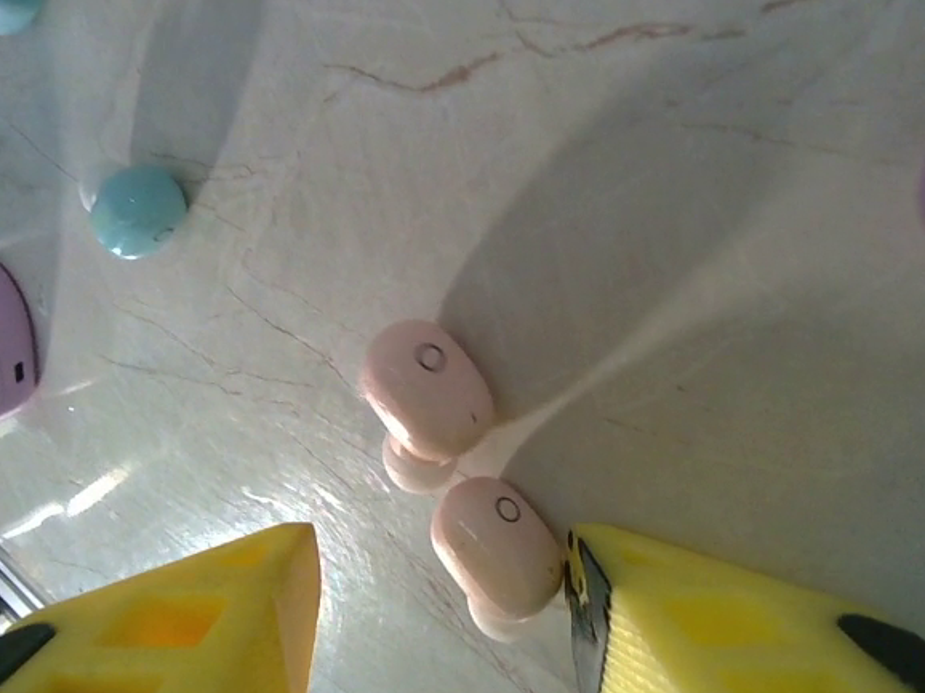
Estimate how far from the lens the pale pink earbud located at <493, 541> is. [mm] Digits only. 91
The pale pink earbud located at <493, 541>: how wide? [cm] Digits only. 1.6
